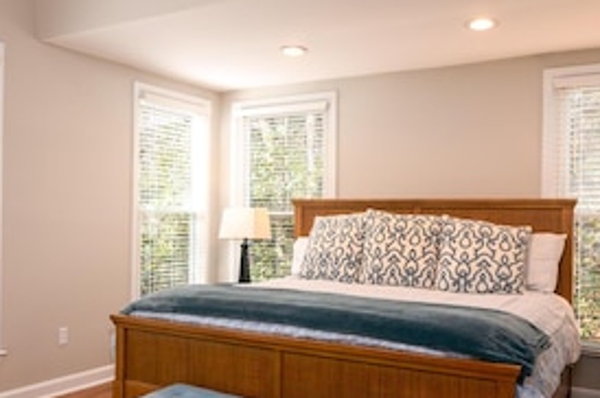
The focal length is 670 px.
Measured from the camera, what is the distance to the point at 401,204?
482 cm

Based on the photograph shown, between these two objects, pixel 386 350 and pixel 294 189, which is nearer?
pixel 386 350

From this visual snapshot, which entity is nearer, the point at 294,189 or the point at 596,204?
the point at 596,204

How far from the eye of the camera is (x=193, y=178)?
5515 millimetres

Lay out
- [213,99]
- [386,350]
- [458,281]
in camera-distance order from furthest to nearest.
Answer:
[213,99]
[458,281]
[386,350]

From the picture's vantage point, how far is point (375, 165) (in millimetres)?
5087

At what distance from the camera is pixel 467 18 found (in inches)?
148

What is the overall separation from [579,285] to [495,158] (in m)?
0.96

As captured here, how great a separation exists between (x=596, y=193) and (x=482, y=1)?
5.44ft

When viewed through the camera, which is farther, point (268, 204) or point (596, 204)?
point (268, 204)

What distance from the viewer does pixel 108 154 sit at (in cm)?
460

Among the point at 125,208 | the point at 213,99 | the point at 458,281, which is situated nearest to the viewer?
the point at 458,281

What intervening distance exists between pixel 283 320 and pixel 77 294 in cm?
203

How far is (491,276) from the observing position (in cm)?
393

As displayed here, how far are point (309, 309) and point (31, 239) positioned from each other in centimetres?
205

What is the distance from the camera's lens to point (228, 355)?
119 inches

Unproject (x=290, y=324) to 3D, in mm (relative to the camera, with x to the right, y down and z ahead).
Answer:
(-51, 548, 2906)

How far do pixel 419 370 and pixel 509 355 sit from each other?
327 millimetres

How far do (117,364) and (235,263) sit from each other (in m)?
2.35

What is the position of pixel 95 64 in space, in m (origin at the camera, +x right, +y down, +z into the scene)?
(-1.41, -0.92, 4.50)

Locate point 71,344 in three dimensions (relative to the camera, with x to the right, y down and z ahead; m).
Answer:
(-1.54, 0.98, 4.33)

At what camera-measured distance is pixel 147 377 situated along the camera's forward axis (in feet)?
10.7

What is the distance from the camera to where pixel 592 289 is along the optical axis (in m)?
4.43
